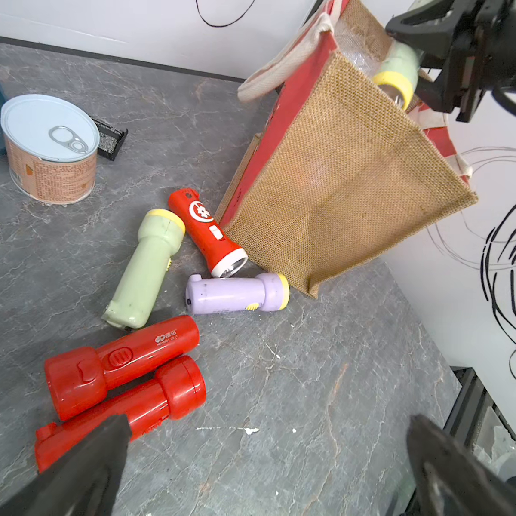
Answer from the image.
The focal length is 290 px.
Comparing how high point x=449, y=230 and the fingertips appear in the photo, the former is higher.
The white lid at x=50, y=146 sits 29.8 cm from the gripper's fingertips.
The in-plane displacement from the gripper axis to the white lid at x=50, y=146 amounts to 19.8 cm to the left and 5.7 cm up.
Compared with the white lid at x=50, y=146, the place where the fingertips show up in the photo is lower.
